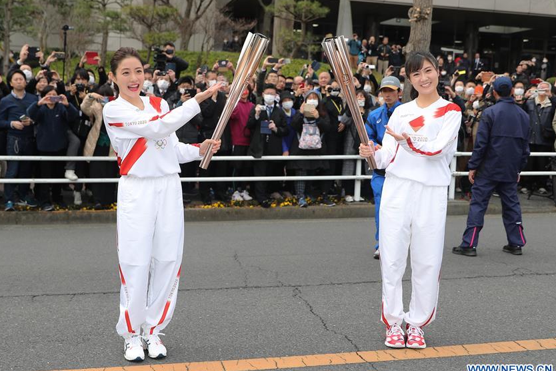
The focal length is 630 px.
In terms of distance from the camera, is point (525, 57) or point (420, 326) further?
point (525, 57)

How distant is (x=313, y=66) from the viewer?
11.5 meters

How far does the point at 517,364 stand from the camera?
3.71 m

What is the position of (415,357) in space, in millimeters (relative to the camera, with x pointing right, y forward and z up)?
(836, 3823, -1049)

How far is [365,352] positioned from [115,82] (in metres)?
2.26

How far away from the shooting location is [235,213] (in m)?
8.61

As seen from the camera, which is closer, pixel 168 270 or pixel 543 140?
pixel 168 270

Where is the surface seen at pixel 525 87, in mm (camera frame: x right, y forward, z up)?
(3893, 9907, 1545)

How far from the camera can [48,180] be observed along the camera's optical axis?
7950 mm

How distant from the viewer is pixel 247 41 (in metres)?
3.71

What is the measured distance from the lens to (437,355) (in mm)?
3854

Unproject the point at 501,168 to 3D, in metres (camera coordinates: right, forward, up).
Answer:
(2.34, 6.58, 0.18)

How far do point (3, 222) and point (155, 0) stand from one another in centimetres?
1396

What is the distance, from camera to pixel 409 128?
3.95m

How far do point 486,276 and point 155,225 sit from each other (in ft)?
11.1

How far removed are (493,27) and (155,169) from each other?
32.3 m

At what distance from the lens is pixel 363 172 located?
9.57 m

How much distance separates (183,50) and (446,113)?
1841 centimetres

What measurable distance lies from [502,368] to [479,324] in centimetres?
77

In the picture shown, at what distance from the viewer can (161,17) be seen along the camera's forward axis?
20.0 m

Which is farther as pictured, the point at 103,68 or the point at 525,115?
the point at 103,68

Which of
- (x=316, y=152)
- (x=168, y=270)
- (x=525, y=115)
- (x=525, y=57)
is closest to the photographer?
(x=168, y=270)

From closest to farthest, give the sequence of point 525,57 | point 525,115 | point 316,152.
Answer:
point 525,115 → point 316,152 → point 525,57
